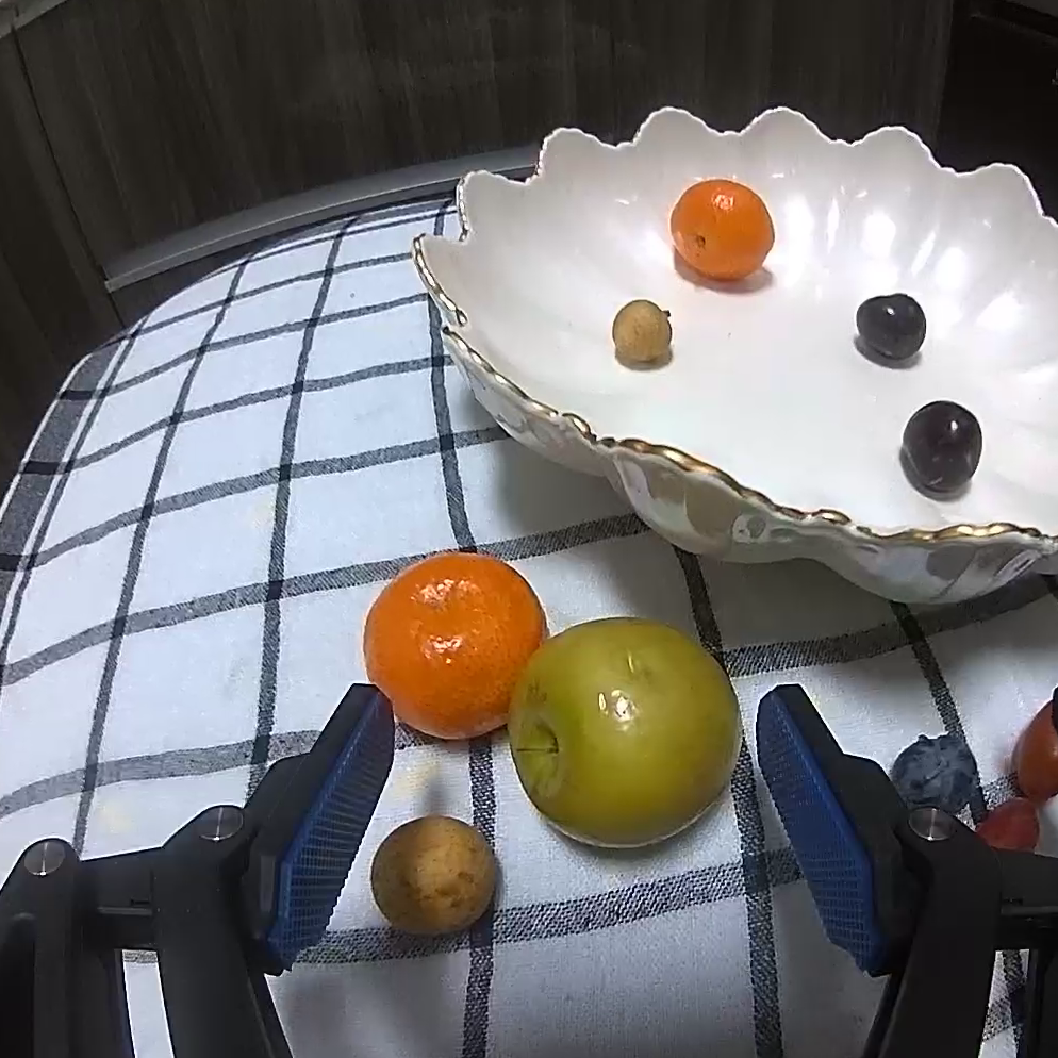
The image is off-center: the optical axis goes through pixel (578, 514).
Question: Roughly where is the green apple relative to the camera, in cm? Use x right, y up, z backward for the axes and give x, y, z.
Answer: [0.9, -3.6, -11.3]

